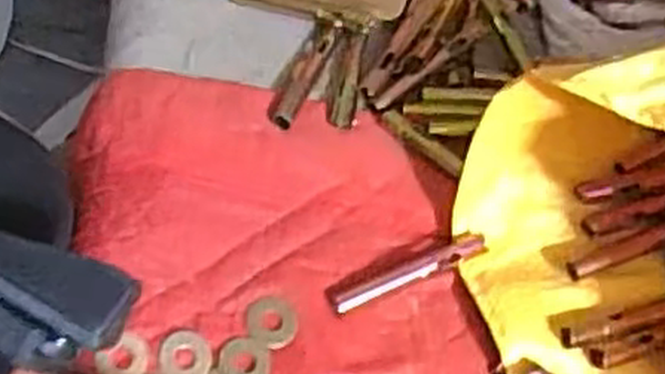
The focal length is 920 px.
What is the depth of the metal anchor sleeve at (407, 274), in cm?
46.0
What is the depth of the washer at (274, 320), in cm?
44.7
